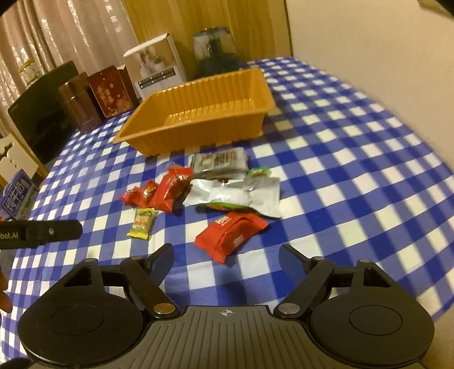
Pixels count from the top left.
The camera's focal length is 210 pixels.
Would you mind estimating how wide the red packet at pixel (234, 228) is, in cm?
approximately 3.5 cm
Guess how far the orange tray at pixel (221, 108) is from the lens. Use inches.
approximately 17.4 in
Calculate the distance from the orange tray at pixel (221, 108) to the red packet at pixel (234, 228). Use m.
approximately 0.324 m
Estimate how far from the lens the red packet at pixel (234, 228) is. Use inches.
approximately 8.2 in
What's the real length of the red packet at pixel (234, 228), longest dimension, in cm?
approximately 6.5 cm
